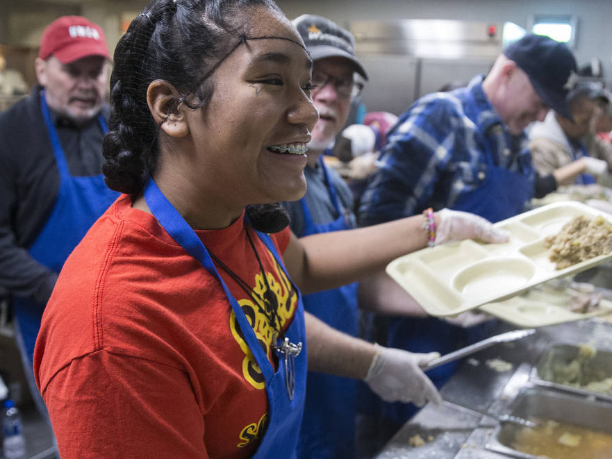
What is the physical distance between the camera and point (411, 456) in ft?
4.00

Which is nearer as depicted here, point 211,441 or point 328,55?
point 211,441

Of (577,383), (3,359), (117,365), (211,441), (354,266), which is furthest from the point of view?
(3,359)

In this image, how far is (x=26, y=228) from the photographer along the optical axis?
5.86 ft

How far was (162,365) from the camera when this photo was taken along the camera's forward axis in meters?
0.67

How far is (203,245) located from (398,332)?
3.92ft

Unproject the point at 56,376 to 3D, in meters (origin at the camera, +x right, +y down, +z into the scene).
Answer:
(-0.29, 0.17, 0.64)

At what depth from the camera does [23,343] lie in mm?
1869

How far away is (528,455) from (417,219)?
59 cm

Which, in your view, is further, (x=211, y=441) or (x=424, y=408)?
(x=424, y=408)

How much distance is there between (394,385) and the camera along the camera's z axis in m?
1.32

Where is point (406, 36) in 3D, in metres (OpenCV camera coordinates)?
(0.77, -1.49, 4.26)

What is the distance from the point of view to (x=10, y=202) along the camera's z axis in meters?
1.75

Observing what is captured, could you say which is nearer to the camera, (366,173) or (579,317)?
(579,317)

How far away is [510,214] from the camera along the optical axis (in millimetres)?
1835

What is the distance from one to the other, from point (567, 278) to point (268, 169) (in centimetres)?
167

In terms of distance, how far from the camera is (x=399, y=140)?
1.77 metres

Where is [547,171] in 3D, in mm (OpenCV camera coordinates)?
(1347, -321, 3075)

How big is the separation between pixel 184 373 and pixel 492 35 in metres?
3.94

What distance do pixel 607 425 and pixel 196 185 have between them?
1.34 meters

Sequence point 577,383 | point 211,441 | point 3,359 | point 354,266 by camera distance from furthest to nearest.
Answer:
point 3,359 → point 577,383 → point 354,266 → point 211,441

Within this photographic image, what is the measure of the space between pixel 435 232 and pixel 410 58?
2992 mm

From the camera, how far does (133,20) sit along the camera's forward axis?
789mm
